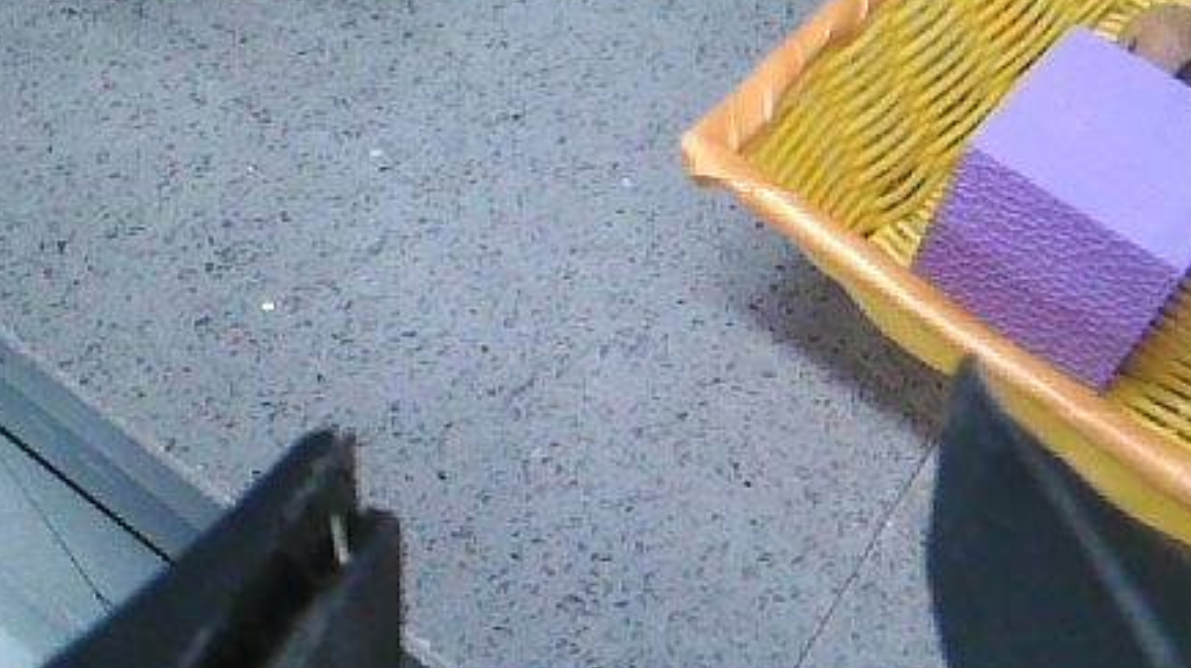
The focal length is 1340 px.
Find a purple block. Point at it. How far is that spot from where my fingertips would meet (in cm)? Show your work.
Where the fingertips would meet: pixel (664, 518), depth: about 11.7 cm
Purple block: pixel (1104, 173), depth: about 33.2 cm
Forward = object depth - fingertip depth = 33.2 - 11.7 = 21.5 cm
Right of the fingertips: about 11.4 cm
Down from the fingertips: about -2.6 cm
Distance = sqrt(forward^2 + right^2 + down^2) = sqrt(21.5^2 + 11.4^2 + (-2.6)^2) = 24.5 cm
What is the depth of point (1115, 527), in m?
0.090
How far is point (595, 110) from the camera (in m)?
0.440
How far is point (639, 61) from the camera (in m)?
0.455
